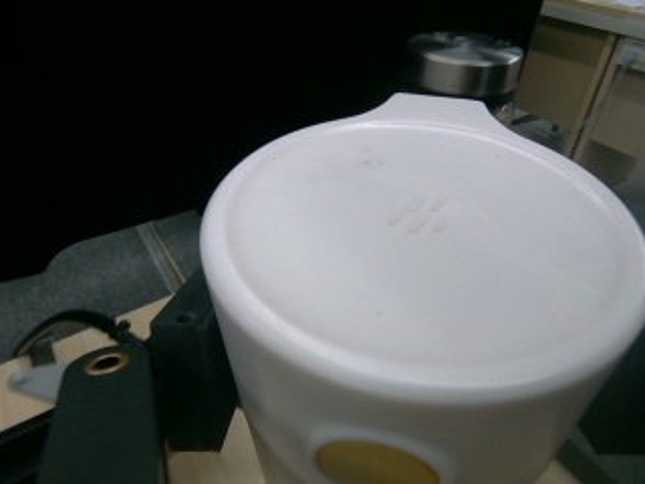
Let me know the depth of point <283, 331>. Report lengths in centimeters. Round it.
6 centimeters.
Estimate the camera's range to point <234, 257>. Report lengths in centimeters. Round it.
Approximately 7 centimeters.
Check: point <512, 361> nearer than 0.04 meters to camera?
no
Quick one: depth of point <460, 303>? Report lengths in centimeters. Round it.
7 centimeters.
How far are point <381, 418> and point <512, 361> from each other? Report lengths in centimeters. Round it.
Around 2 centimeters.
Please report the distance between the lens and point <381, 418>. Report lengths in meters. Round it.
Roughly 0.06 meters.
